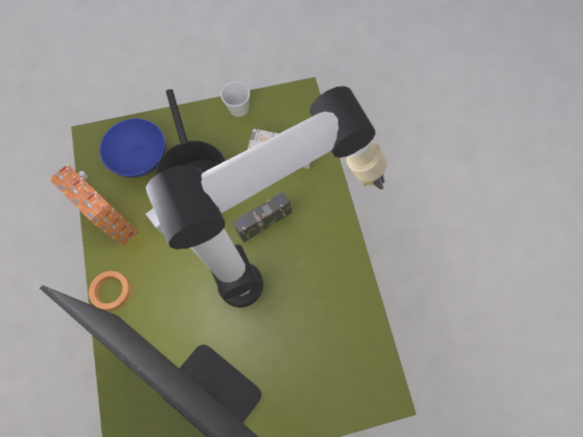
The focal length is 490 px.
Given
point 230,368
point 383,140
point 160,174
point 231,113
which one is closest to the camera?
point 160,174

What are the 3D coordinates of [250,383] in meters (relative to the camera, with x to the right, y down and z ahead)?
(-0.108, 0.433, 1.298)

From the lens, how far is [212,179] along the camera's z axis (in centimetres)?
80.9

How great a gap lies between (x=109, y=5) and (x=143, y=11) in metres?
0.182

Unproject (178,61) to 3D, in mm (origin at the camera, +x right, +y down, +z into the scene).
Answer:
(-560, -779, 2484)

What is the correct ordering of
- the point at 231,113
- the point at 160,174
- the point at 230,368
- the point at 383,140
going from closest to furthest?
the point at 160,174
the point at 230,368
the point at 231,113
the point at 383,140

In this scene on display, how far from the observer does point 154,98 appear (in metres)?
2.415

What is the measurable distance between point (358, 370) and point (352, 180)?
1.092 metres

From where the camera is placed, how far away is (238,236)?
1.449 meters

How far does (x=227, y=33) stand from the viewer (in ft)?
8.310

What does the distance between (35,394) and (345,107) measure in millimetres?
1754

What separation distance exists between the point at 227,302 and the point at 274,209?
284 millimetres

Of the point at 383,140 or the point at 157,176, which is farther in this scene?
the point at 383,140

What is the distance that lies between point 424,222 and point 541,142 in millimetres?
714

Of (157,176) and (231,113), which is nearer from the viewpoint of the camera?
(157,176)

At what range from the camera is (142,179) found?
1523 millimetres

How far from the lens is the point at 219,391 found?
1295mm

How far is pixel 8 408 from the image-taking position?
6.439ft

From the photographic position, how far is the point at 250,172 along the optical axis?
2.732 feet

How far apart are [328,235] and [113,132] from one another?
716 mm

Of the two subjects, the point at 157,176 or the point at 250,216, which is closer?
the point at 157,176

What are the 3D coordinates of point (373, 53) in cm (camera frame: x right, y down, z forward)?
(41.7, -83.6, 246.0)

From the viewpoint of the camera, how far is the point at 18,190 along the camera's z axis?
2276 mm
